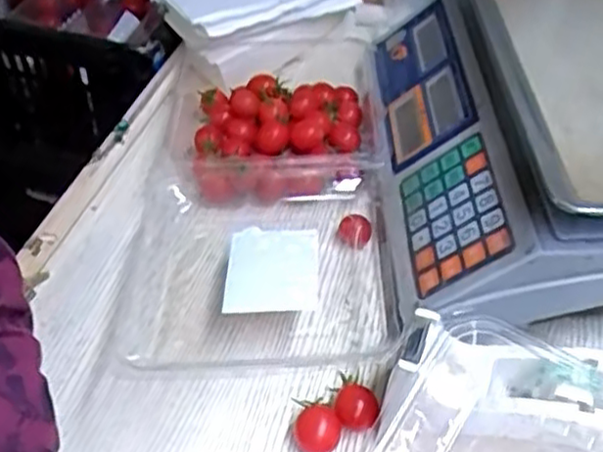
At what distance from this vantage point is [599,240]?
1.343 feet

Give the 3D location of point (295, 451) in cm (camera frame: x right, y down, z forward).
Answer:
(-0.4, 13.3, 41.5)

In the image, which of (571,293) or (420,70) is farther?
(420,70)

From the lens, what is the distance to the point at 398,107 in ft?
1.988

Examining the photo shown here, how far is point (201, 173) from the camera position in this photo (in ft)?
1.921

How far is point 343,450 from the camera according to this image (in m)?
0.418

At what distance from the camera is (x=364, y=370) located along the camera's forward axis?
45.5 cm

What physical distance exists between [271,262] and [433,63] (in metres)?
0.263

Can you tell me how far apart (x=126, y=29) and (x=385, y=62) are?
404mm

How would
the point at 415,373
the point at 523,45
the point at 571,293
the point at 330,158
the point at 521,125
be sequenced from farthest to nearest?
1. the point at 523,45
2. the point at 330,158
3. the point at 521,125
4. the point at 571,293
5. the point at 415,373

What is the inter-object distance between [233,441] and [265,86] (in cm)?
34.7

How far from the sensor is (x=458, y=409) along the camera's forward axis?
37.4cm

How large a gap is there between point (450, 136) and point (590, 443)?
0.856 feet

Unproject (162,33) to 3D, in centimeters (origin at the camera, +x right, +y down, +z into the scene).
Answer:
(-14.5, -20.2, 73.7)

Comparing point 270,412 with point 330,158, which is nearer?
point 270,412

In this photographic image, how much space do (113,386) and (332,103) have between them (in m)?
0.326

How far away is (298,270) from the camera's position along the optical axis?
48.1cm

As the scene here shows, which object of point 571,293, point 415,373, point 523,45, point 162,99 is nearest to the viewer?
point 415,373

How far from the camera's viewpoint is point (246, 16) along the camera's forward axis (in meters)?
0.673

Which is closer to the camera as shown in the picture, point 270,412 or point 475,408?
point 475,408

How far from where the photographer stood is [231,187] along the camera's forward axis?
58.1 cm

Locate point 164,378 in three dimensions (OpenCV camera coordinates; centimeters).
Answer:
(-8.9, 9.9, 45.9)

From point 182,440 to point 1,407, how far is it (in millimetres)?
160
